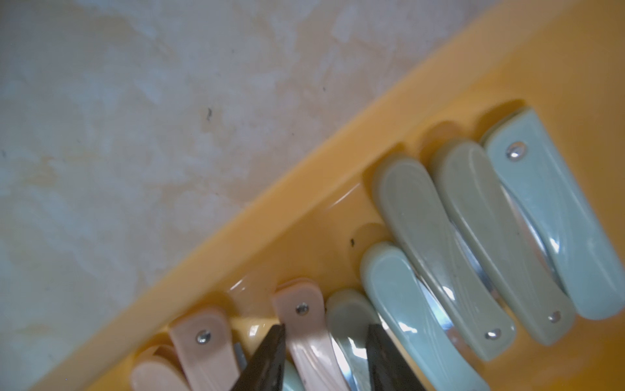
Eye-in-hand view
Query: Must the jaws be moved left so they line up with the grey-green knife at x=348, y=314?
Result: No.
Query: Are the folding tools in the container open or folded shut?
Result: Folded shut
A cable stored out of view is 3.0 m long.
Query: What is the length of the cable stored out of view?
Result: 3.0 m
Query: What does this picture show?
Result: A yellow-orange container on a pale marbled surface holds a row of folded pink, grey-green and pale blue-green knives, with dark gripper fingers at the bottom edge.
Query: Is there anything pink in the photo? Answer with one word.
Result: Yes
